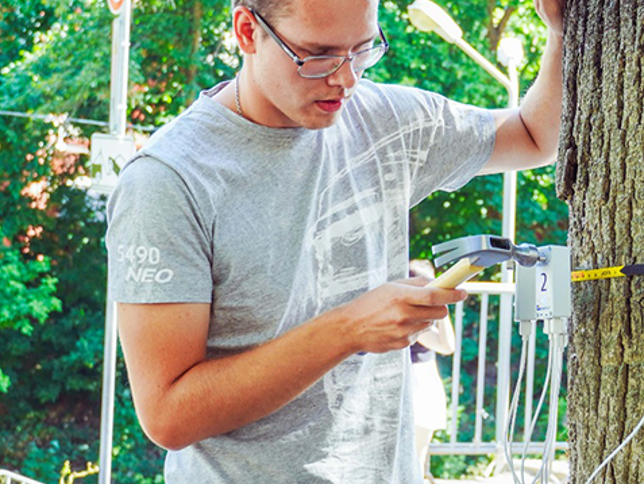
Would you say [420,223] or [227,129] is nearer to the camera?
[227,129]

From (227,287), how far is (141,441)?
19121 mm

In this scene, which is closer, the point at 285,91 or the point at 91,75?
the point at 285,91

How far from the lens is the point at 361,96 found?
248cm

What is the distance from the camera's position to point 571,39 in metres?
2.32

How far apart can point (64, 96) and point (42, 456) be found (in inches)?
221

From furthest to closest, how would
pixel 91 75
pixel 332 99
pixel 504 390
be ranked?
pixel 91 75 > pixel 504 390 > pixel 332 99

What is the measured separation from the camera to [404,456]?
241 cm

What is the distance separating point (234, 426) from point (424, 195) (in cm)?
73

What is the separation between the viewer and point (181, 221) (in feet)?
6.98

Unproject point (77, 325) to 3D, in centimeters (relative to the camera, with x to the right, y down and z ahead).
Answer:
(-405, 137, 2205)

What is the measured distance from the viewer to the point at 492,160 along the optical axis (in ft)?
8.74

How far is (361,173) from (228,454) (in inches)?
21.7

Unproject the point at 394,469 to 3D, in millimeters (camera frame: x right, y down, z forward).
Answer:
(131, 407, 2355)

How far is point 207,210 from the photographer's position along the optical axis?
2.17m

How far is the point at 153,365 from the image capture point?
213cm

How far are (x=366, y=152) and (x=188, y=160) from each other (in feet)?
1.23

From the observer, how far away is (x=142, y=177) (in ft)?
7.07

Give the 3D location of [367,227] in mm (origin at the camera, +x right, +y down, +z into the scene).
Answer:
(82, -25, 2345)

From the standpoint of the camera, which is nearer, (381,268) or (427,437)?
(381,268)

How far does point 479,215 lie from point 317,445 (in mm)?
20716

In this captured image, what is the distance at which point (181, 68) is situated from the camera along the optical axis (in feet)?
68.5

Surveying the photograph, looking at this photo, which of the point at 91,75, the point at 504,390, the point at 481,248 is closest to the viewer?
the point at 481,248
